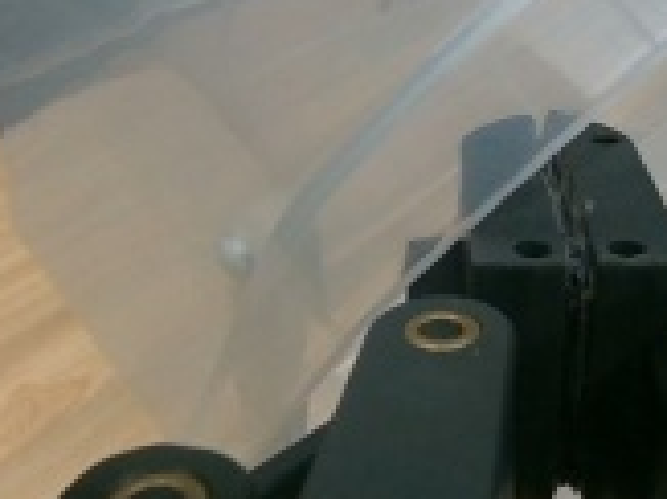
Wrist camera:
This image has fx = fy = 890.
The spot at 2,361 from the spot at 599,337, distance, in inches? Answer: 13.9 in
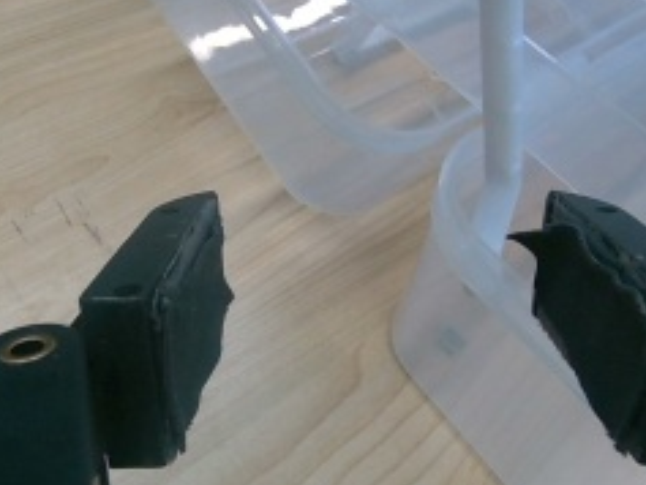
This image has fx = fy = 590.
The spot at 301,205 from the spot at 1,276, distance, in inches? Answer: 5.4 in
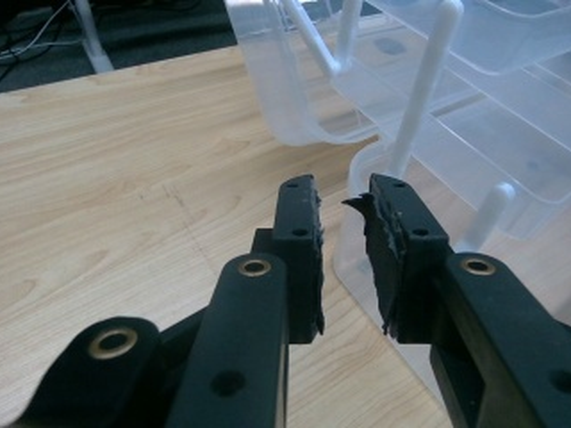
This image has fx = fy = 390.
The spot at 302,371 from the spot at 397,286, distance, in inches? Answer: 7.8 in
